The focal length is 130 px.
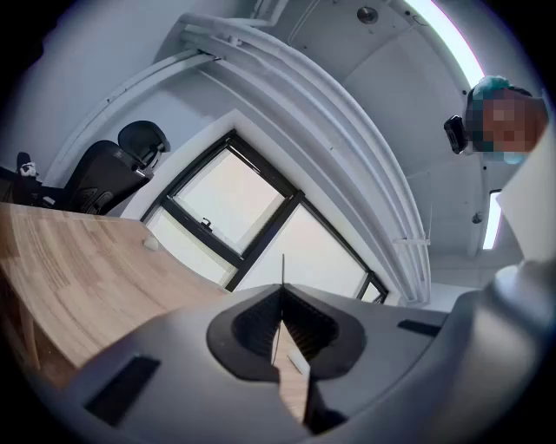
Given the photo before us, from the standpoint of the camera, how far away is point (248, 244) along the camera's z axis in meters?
1.084

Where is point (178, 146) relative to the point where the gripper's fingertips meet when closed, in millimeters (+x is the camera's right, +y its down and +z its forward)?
(-636, -527, 528)

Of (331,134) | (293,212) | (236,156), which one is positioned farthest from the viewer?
(293,212)

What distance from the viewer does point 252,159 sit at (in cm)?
109.3

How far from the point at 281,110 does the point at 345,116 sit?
0.490m

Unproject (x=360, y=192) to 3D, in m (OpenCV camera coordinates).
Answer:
(0.724, -0.259, 1.043)

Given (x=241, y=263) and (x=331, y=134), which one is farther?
(x=241, y=263)

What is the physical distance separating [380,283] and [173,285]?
2.511 meters

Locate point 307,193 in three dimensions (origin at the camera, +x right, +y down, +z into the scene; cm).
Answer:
(27.3, -26.3, 118.7)

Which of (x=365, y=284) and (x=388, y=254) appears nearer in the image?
(x=388, y=254)

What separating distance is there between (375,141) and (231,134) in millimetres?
1125

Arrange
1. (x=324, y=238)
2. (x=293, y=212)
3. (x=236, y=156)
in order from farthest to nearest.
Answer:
(x=324, y=238), (x=293, y=212), (x=236, y=156)

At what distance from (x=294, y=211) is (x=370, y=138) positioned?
875 mm

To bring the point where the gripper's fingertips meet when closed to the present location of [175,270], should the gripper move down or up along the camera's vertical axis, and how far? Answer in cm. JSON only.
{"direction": "down", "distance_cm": 16.8}

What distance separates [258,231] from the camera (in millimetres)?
1142

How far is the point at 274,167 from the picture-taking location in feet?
3.823

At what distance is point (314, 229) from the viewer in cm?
136.0

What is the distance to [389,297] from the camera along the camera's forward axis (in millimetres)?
1695

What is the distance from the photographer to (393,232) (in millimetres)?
1066

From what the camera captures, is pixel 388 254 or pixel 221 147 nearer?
pixel 221 147

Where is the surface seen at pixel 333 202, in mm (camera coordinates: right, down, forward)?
(465, -167, 1062)

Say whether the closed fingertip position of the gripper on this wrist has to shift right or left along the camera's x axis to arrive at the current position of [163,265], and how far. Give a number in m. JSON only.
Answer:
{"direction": "left", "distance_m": 0.499}

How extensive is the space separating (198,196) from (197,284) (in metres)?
0.732

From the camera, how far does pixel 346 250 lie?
1.462 meters

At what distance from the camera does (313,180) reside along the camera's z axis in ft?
3.292

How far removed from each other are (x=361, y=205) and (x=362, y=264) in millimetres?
892

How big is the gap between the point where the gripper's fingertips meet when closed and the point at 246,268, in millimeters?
978
